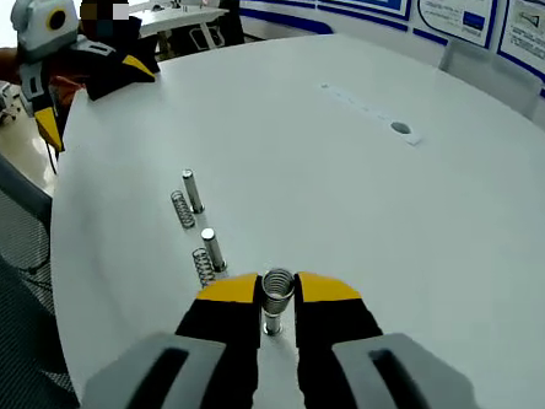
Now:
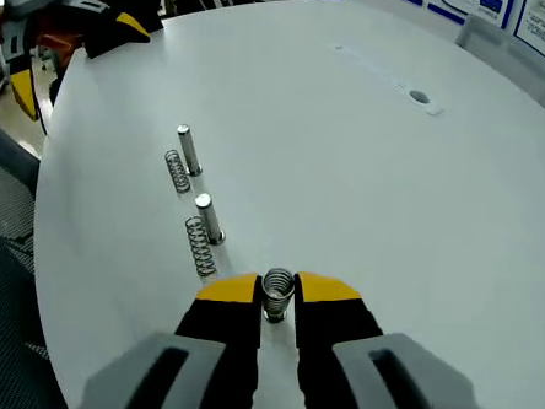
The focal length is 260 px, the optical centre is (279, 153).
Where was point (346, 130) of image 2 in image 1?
[331, 166]
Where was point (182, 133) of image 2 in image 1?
[186, 177]
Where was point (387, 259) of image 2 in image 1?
[370, 277]
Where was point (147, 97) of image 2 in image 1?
[150, 141]
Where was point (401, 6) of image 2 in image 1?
[387, 34]
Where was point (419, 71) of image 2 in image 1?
[401, 102]
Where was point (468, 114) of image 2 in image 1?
[449, 139]
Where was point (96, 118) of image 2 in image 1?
[103, 160]
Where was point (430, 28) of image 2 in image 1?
[414, 56]
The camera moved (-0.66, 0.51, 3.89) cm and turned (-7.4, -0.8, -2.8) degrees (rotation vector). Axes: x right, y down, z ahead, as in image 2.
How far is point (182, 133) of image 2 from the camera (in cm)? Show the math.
Match in image 1: (186, 177)
Lens distortion: too large to triangulate
Depth by eye ~ 21.9 cm
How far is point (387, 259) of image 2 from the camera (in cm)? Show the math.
Match in image 1: (370, 277)
Lens distortion: too large to triangulate
Depth by eye ~ 20.0 cm
